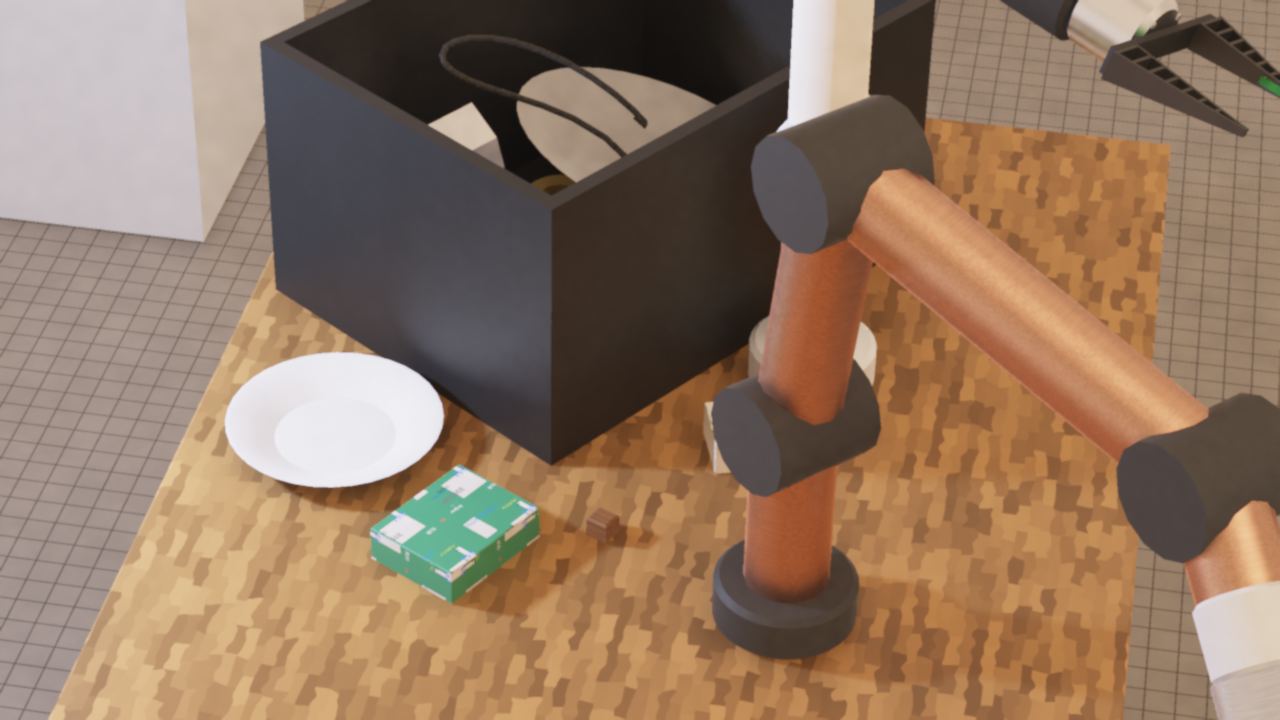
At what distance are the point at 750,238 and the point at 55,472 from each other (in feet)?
4.169

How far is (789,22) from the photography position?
2436mm

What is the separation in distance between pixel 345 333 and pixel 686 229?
11.52 inches

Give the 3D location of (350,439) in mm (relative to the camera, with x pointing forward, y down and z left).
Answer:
(2242, 57, 207)

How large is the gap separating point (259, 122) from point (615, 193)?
177.2cm

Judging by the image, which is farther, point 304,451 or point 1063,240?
point 1063,240

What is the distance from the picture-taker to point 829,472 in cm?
201.0

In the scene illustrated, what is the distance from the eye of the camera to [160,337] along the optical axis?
3520 millimetres

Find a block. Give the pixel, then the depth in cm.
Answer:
[602, 525], 215.3 cm

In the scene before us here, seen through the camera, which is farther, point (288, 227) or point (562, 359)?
point (288, 227)

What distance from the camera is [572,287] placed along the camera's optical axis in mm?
2152

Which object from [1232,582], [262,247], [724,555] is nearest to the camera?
[1232,582]

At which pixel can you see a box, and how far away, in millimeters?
[455,533], 2124 millimeters

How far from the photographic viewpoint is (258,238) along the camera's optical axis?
3.678m

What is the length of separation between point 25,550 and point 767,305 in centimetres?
116.7

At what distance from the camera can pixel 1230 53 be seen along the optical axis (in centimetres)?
206.5

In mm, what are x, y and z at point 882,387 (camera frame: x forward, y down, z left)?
(2308, 20, -179)

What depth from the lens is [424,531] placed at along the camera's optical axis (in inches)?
83.68

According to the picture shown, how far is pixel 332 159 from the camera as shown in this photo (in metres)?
2.259
